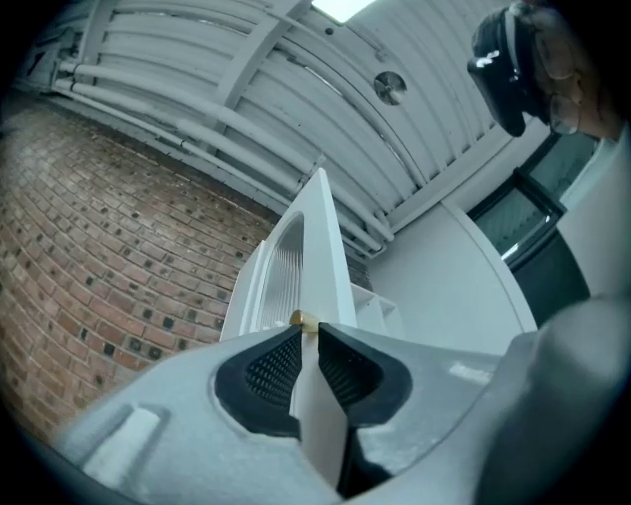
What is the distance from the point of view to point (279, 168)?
35.05 inches

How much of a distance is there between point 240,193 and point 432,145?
175.3cm

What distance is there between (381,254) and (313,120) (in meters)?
1.48

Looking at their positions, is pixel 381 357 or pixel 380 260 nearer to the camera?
pixel 381 357

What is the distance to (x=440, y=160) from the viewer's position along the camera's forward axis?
1.13 m

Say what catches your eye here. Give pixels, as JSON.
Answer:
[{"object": "small brass knob", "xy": [303, 319]}]

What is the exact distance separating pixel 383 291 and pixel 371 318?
76.5 cm

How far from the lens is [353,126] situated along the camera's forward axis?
3.206 ft

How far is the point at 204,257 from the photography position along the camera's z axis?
0.61 m

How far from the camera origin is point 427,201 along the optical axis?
4.156ft

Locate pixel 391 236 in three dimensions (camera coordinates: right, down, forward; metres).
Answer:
(0.717, -0.149, 1.335)

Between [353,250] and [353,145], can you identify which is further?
[353,250]

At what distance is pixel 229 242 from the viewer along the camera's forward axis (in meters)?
0.74

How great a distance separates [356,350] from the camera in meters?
0.07

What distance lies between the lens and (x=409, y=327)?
1111 millimetres

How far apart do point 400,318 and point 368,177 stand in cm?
124.1

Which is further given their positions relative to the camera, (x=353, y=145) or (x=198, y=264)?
(x=353, y=145)

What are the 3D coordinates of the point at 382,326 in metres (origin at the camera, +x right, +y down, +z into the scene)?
(0.358, 0.397, 0.727)
